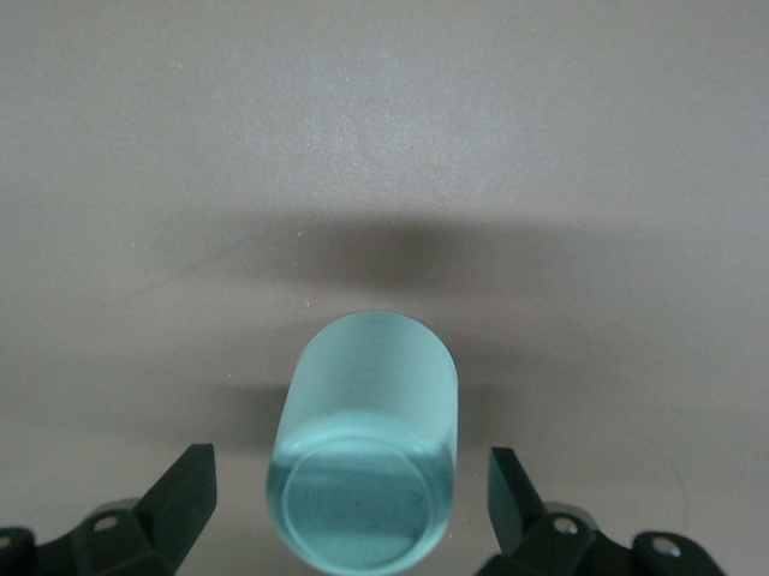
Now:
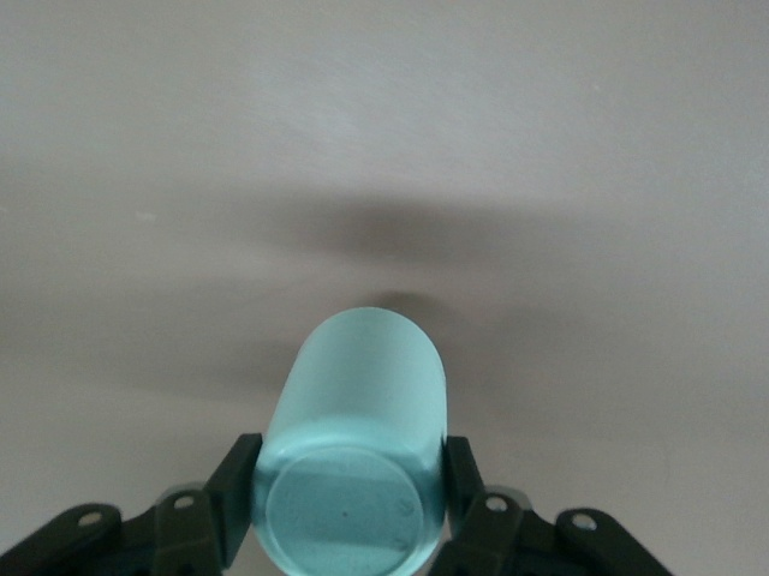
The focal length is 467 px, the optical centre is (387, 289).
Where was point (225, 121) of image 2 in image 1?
[69, 56]
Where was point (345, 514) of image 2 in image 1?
moved
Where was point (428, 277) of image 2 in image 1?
[347, 258]
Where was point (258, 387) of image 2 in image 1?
[139, 407]
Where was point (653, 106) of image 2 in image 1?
[633, 16]
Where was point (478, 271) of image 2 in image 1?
[413, 248]
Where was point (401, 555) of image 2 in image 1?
moved
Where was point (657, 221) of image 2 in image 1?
[648, 174]
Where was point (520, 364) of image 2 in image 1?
[476, 370]
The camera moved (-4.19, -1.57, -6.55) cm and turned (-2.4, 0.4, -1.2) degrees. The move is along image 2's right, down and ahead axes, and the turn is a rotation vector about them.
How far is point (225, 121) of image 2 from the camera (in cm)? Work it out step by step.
Same point in image 1: (69, 56)
Lens distortion: small
Corrected for the turn = (69, 56) rotated by (2.4, -0.4, 1.2) degrees = (62, 23)
Shift in x = 62 - 225 = -163 px
Pixels from centre = 62 - 387 = -325 px
Depth = (focal length × move right - pixels from centre × move ahead) / shift = (467 × (-4.19) - (-325) × (-6.55)) / (-163) = (-1956.73 - 2128.75) / (-163) = -4085.48 / (-163) = 25.1 cm
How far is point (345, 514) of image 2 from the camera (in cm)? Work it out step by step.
Same point in image 1: it moved, so can't triangulate
Depth by eye ≈ 12.8 cm
